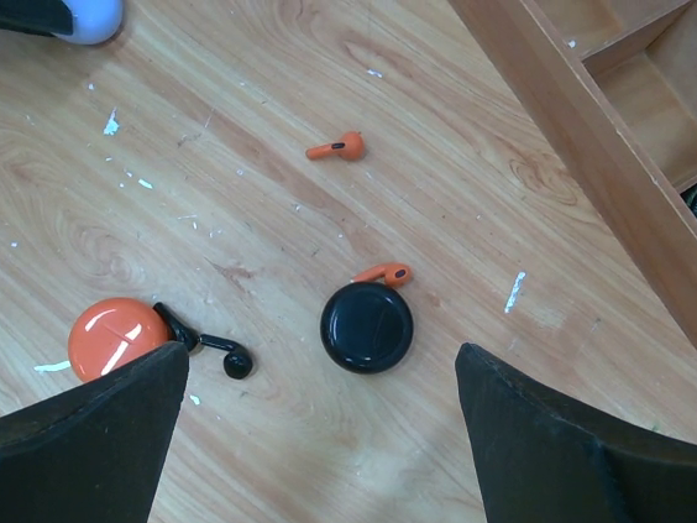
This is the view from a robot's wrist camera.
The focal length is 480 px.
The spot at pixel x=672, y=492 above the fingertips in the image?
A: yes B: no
B
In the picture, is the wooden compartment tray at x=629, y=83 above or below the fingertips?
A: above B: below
A
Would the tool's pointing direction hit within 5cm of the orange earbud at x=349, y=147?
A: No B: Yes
B
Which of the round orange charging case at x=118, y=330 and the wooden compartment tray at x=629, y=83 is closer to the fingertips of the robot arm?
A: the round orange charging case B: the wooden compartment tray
A
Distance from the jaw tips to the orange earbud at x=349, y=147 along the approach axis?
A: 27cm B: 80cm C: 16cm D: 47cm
C
